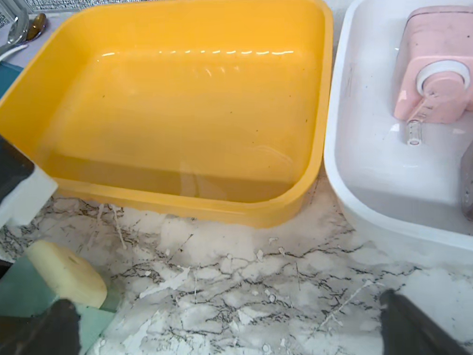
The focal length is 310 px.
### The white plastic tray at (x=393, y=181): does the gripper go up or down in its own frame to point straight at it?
down

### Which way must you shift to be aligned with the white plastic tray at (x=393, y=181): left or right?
right

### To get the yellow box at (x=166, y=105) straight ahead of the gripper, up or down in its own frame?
down

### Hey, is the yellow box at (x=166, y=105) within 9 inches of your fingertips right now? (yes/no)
no

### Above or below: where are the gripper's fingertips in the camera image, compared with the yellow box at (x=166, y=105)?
below

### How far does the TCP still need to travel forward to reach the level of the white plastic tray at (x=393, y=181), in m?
0.174

